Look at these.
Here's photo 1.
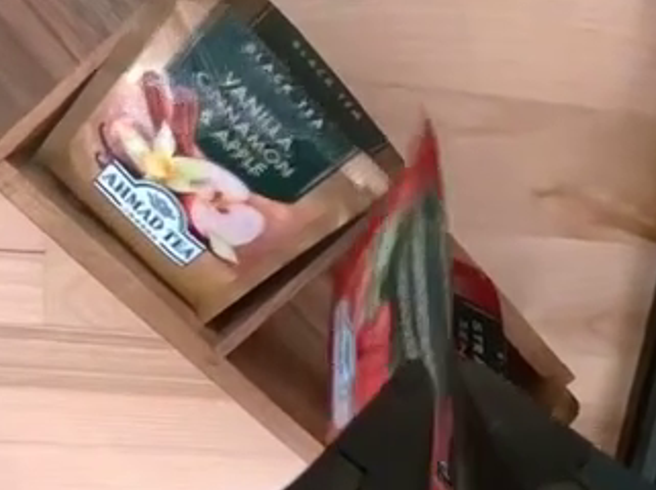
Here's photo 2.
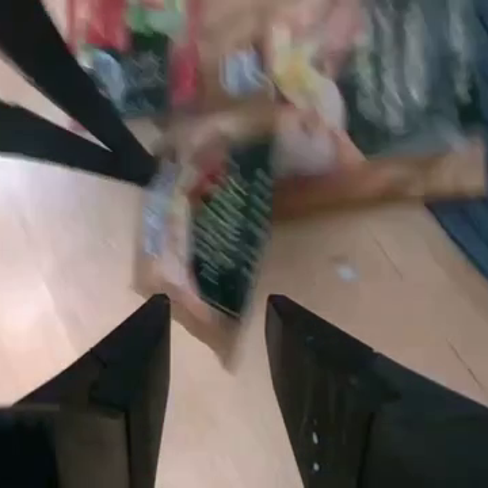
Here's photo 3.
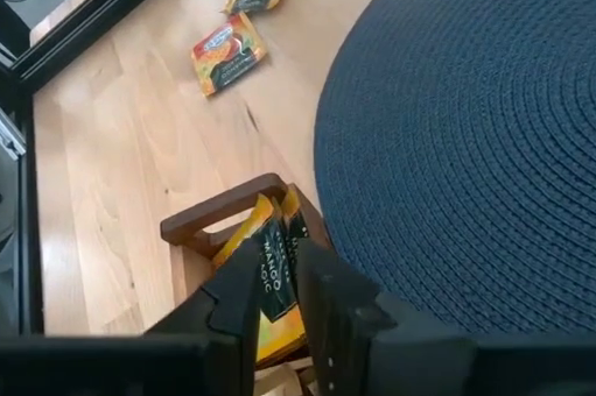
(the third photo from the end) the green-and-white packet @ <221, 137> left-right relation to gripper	Left.
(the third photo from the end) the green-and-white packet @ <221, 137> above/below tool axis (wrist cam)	Up 1.2 in.
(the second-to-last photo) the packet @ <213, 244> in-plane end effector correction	Left 0.1 in and up 0.5 in.
